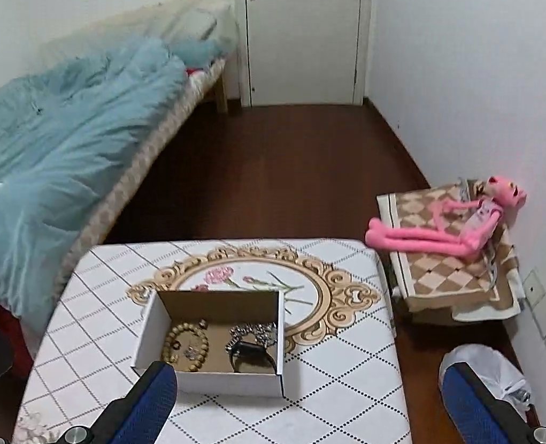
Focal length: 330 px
Q: The spot at pixel (83,375) is how far from the camera?
(A) 7.8 inches (B) 3.9 inches (C) 15.6 inches
A: (C)
Q: distance from camera to the spot at pixel (112,347)?
(A) 17.1 inches (B) 8.5 inches
A: (A)
Q: How far does the spot at pixel (79,414) lie from the point of view of this shot?
(A) 13.7 inches (B) 25.0 inches (C) 7.5 inches
A: (A)
Q: From the camera, how far is the spot at pixel (81,299)?
(A) 20.2 inches (B) 36.4 inches (C) 6.2 inches (D) 11.2 inches
A: (A)
Q: What distance is the spot at pixel (337,274) from the camera at?
(A) 20.6 inches (B) 131.6 inches (C) 38.2 inches (D) 70.9 inches
A: (A)
Q: Note to self: check how much farther the spot at pixel (306,123) is from the camera than the spot at pixel (482,98).
(A) 24.2 inches (B) 34.8 inches (C) 50.0 inches (D) 71.8 inches
A: (C)
Q: Estimate, in the real 3D scene, the distance from the spot at pixel (79,414) to the spot at pixel (337,274).
(A) 8.3 inches (B) 18.0 inches
A: (B)
